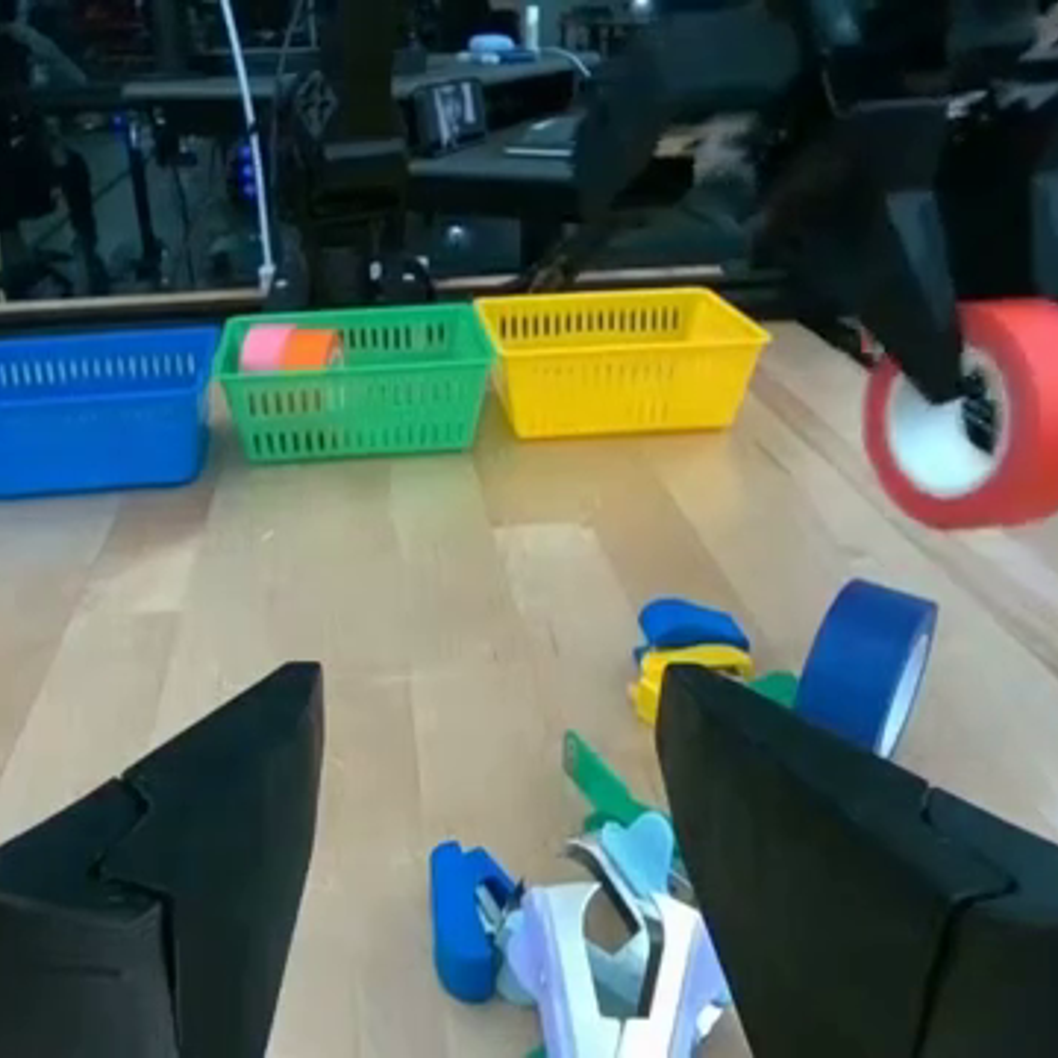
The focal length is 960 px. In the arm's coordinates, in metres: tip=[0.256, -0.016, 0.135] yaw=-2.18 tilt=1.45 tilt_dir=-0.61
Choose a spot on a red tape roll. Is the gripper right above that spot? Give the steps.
Red tape roll: pixel (994, 415)
Where the gripper would land: below the picture
Offset right in the picture ≈ 0.146 m
Offset up in the picture ≈ 0.147 m
Picture right, in the arm's axes = (cos(yaw), sin(yaw)) = (cos(-2.18), sin(-2.18)) = (-0.572, -0.820)
Picture up, in the arm's axes = (-sin(yaw), cos(yaw)) = (0.820, -0.572)
Move = offset right × picture right + offset up × picture up = 0.146 × (-0.572, -0.820) + 0.147 × (0.820, -0.572) = (0.037, -0.204) m
Goal = tip + move = (0.256, -0.016) + (0.037, -0.204) = (0.293, -0.220) m
Distance to move = √(0.037² + (-0.204)²) = 0.207 m
Lined up (within 0.02 m)? 0.207 ≥ 0.02, so no
